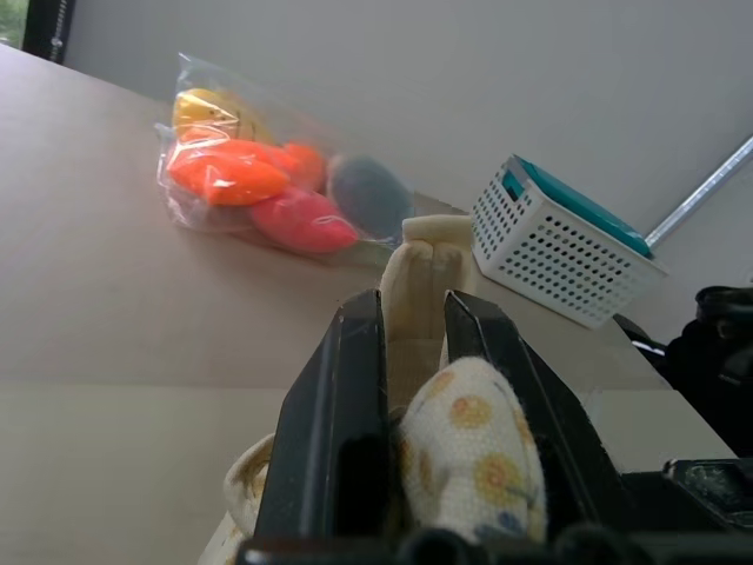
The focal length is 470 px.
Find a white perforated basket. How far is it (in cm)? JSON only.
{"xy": [565, 253], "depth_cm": 54.3}
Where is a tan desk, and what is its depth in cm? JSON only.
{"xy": [106, 294], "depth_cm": 25.8}
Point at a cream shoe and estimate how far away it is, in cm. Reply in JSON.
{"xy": [471, 453], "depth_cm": 5.7}
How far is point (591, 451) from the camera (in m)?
0.06
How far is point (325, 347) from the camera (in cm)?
7.5
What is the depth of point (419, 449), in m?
0.06
